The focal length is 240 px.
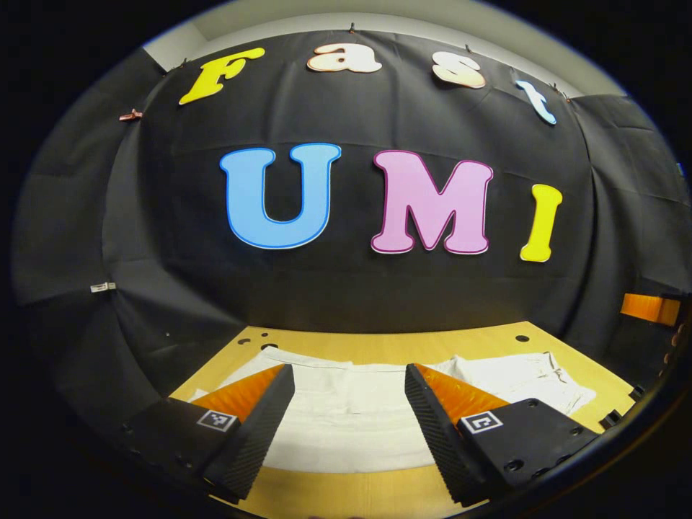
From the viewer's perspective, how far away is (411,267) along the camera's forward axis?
0.57 m

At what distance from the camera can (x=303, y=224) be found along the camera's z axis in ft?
1.75

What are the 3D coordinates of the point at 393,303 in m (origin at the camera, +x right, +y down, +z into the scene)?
(0.130, 0.136, 0.604)

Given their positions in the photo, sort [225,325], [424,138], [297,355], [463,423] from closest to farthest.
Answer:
[463,423], [424,138], [297,355], [225,325]

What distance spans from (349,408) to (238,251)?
1.634 feet

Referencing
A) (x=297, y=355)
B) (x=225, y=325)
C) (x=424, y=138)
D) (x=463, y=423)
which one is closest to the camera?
(x=463, y=423)

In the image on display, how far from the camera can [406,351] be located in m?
0.56

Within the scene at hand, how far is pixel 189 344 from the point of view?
582mm

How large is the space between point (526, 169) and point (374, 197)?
465mm

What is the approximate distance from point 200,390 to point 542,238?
3.377ft

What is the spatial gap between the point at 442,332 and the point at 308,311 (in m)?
0.41

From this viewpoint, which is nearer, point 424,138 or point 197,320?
point 424,138

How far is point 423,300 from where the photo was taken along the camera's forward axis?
23.57 inches

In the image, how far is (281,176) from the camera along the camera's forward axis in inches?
19.71

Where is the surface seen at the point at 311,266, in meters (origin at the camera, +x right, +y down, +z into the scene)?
(-0.089, 0.020, 0.577)

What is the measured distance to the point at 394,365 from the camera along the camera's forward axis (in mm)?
503

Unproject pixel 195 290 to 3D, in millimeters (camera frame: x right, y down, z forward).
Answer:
(-475, 110, 611)

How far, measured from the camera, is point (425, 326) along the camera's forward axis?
2.050ft

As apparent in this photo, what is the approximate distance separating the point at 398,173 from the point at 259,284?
48.1cm

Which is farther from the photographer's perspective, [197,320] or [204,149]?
[197,320]

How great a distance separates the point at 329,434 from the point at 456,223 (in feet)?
1.91

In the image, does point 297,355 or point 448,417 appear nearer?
point 448,417

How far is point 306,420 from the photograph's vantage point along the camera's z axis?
317 millimetres
